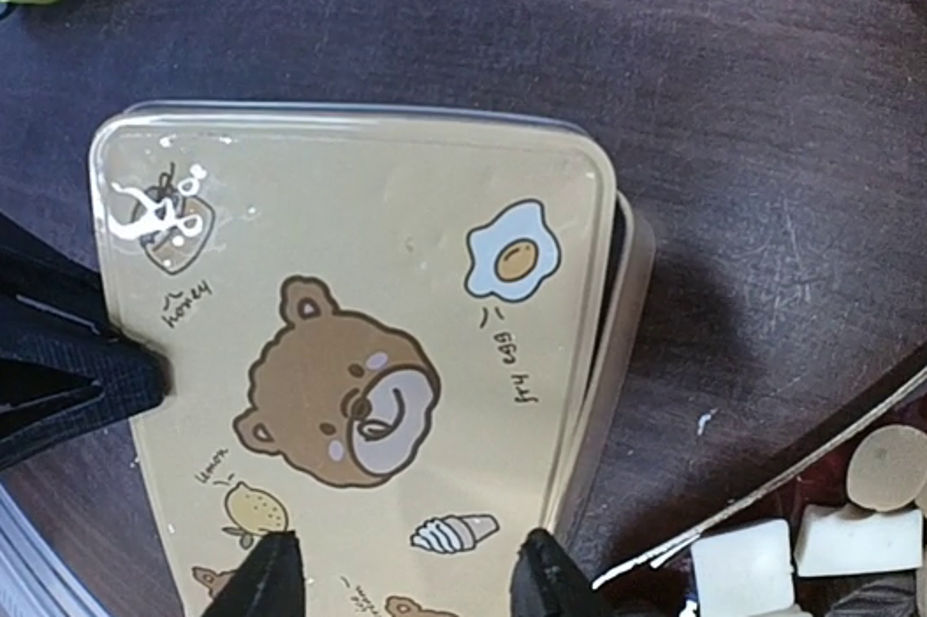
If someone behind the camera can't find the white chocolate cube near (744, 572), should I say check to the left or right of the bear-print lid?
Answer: right
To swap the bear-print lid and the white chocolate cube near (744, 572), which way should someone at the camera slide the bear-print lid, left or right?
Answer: right
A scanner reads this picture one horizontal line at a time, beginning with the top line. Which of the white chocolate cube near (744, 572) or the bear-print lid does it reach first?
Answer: the bear-print lid
